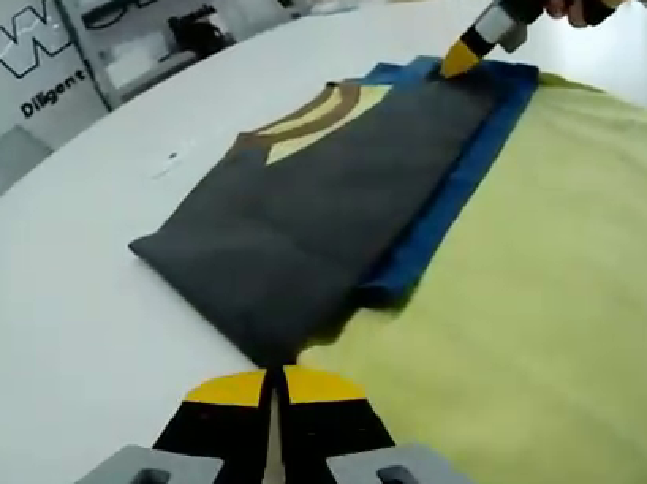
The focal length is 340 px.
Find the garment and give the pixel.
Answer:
[336, 212]

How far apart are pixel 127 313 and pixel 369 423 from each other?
160 mm

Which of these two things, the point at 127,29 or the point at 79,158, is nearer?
the point at 79,158

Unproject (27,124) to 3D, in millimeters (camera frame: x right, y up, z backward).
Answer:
(-1956, 775, -1489)

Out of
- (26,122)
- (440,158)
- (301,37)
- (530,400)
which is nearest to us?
(530,400)

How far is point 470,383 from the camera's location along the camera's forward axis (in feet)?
0.35

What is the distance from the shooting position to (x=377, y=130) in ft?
0.77

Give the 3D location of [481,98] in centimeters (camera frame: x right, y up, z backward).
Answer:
(13.4, 11.2, -23.5)

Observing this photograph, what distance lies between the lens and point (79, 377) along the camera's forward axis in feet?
0.47

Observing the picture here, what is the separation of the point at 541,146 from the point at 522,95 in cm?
8.1

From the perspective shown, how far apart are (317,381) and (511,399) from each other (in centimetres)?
7.1

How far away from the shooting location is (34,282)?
0.737ft

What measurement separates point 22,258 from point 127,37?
7.693 ft

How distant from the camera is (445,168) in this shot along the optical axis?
186mm

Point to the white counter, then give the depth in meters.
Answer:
(59, 315), 0.184 meters

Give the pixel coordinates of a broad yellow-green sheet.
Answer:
[581, 315]

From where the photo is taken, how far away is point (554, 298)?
0.387ft

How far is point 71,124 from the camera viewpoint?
68.18 inches

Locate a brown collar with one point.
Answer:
(312,117)

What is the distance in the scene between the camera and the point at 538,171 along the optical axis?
0.564 feet

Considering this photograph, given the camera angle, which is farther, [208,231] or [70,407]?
[208,231]
